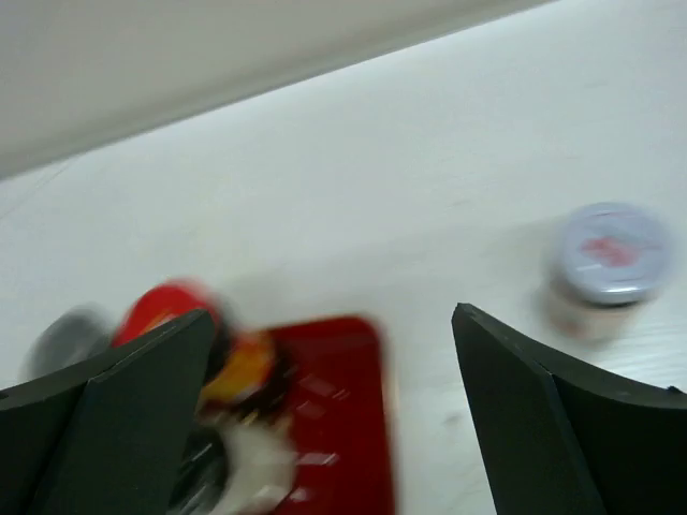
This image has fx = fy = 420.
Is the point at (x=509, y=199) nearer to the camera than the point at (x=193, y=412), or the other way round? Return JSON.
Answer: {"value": "point at (x=193, y=412)"}
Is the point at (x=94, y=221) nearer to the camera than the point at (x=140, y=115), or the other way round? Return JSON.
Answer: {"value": "point at (x=94, y=221)"}
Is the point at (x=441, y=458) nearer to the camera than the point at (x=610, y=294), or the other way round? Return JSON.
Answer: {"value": "point at (x=610, y=294)"}
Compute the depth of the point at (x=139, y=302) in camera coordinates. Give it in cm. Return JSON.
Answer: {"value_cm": 27}
